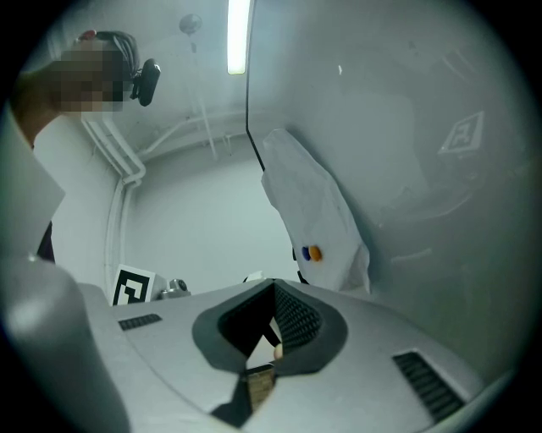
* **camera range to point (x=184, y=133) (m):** 1.7
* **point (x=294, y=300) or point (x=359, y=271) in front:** point (x=294, y=300)
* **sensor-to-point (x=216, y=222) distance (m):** 1.5
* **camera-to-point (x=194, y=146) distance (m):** 2.0
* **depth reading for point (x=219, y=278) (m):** 1.3
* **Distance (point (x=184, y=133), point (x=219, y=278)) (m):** 2.3
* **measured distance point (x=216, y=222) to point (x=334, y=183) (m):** 1.6
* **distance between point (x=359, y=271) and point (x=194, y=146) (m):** 2.8
